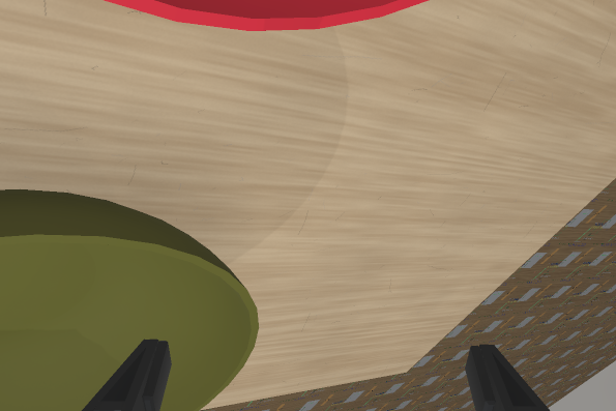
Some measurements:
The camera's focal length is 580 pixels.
Is the arm lined up on the spot at pixel x=452, y=68, give or take 4.1cm? (yes/no)
=> No.
Is the arm lined up on the spot at pixel x=170, y=266, give or take 3.7cm? (yes/no)
=> No.
The bowl at x=107, y=302 left of the gripper? (yes/no)
=> Yes.
5cm forward along the gripper axis — would that still leave it short of the bowl at x=107, y=302? (yes/no)
=> Yes.
Determine if the end effector, advanced 5.8cm along its pointing direction, would still be short of the spot at pixel x=452, y=68. (yes/no)
=> Yes.
